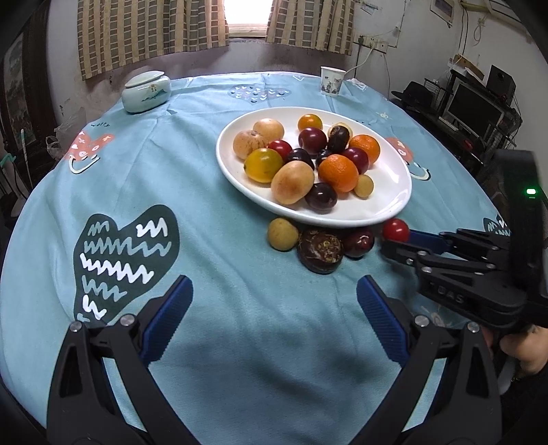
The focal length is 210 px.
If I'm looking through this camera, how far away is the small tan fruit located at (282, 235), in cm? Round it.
The depth is 18 centimetres.
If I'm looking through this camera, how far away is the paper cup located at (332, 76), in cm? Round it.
The depth is 47 centimetres.
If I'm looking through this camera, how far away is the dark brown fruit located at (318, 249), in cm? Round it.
The depth is 17 centimetres.
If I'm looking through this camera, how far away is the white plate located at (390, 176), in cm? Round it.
The depth is 26 centimetres.
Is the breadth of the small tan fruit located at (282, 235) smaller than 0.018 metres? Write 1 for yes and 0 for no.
0
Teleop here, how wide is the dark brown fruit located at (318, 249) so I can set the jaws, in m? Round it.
Just about 0.04 metres.
